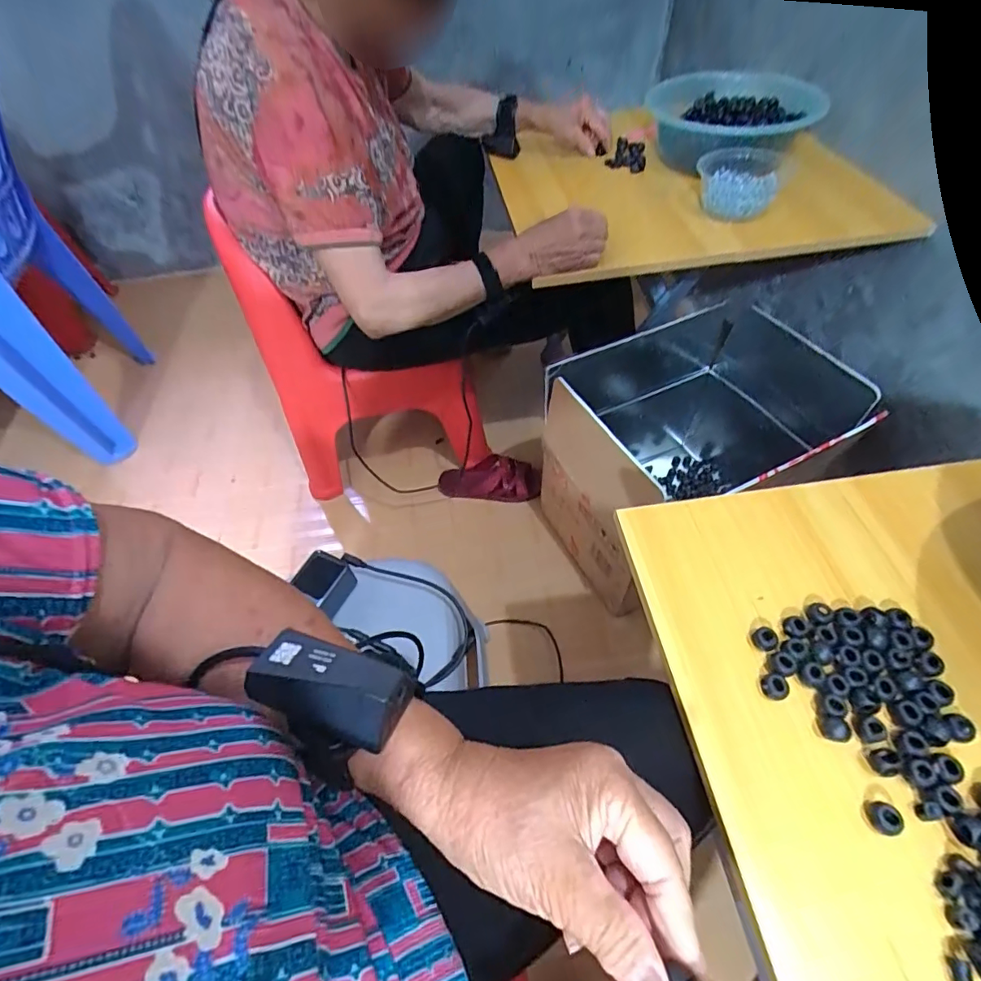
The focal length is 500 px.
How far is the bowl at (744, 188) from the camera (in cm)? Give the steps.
Endpoints: (699, 184), (779, 184)
True size ≈ 13.1 cm
Apparent size = 779 − 699 = 80 px
Distance = focal length × true size ÷ apparent size = 500 × 13.1 ÷ 80 = 81.9 cm
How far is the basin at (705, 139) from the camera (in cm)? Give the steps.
Endpoints: (656, 141), (827, 93)
True size ≈ 34.0 cm
Apparent size = √((827 − 656)² + (141 − 93)²) = 178 px
Distance = focal length × true size ÷ apparent size = 500 × 34.0 ÷ 178 = 95.5 cm
